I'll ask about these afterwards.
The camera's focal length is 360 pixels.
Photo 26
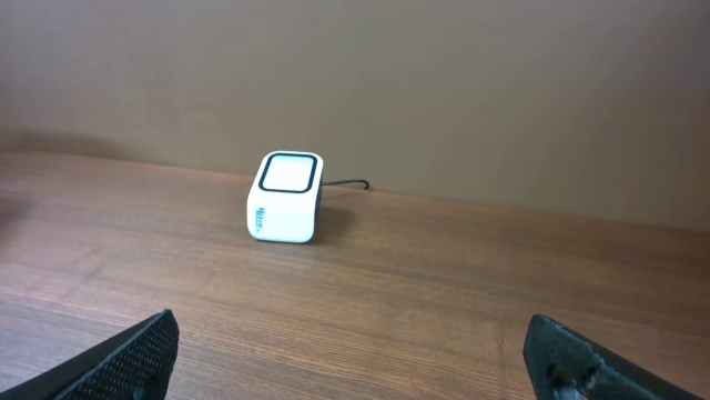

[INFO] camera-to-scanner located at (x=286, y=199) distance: 18 inches
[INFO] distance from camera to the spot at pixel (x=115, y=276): 16 inches
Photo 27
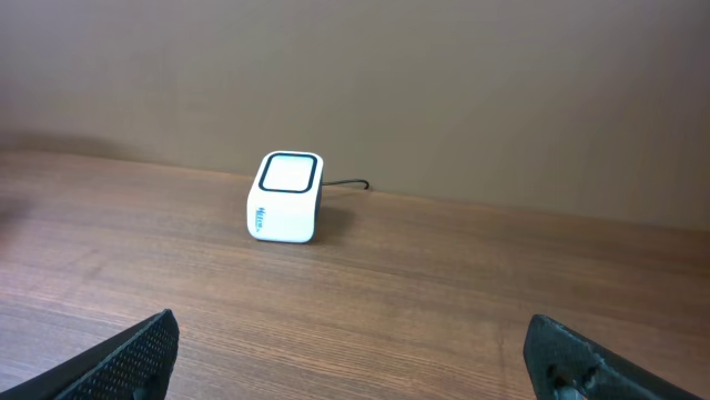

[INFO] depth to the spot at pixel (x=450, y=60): 21 inches
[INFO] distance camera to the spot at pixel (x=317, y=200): 19 inches
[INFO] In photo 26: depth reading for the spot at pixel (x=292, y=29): 22 inches
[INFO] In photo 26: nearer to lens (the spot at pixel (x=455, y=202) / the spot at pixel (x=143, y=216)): The spot at pixel (x=143, y=216)
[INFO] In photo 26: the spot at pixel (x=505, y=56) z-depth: 20 inches
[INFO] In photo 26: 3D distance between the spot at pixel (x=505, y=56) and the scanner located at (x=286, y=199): 15 inches
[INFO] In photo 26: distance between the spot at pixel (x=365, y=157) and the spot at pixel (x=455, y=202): 7 inches
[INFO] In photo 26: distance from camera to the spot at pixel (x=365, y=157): 25 inches
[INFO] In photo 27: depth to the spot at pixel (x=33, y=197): 23 inches
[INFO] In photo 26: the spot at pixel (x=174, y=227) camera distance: 20 inches
